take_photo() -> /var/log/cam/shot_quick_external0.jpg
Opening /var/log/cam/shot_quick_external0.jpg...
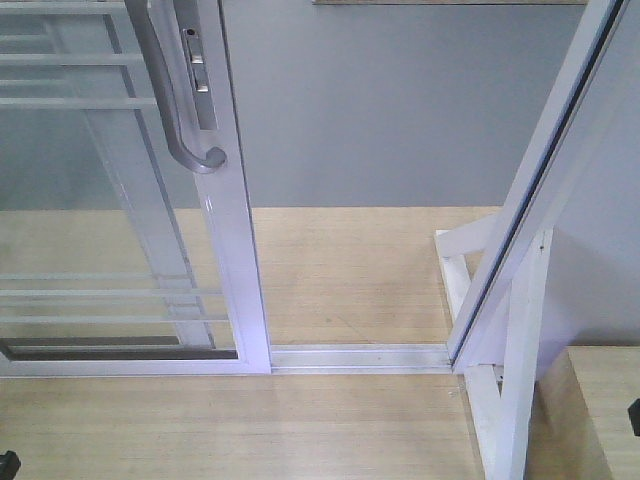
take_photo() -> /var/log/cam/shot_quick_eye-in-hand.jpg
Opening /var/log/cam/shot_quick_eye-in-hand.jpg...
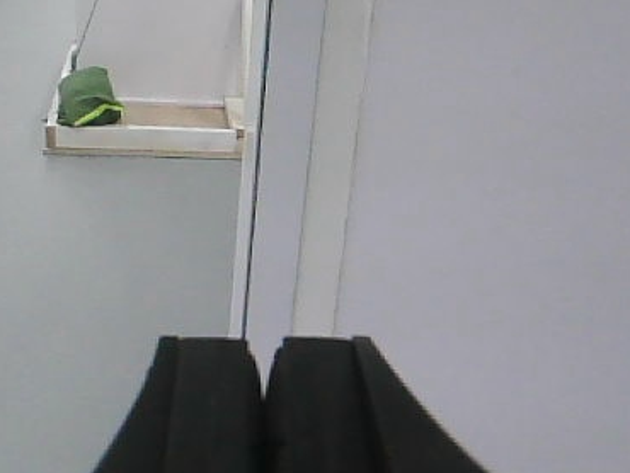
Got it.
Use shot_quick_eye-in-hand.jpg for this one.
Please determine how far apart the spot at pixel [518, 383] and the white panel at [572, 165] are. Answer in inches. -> 6.9 inches.
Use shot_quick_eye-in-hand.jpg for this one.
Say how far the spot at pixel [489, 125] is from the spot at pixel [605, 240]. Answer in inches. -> 4.8 inches.
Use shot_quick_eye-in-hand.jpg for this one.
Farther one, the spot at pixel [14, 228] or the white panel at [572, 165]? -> The spot at pixel [14, 228].
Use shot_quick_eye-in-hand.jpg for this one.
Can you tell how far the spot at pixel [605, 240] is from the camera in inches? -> 24.0 inches.
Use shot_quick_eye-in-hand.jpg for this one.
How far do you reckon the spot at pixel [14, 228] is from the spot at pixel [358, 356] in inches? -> 86.2 inches.
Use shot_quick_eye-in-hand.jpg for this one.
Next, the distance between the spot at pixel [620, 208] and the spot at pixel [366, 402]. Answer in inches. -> 21.4 inches.
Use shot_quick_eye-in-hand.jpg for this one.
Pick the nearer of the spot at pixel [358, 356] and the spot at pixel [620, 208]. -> The spot at pixel [358, 356].
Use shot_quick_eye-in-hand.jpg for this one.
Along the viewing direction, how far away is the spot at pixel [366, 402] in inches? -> 3.8 inches.
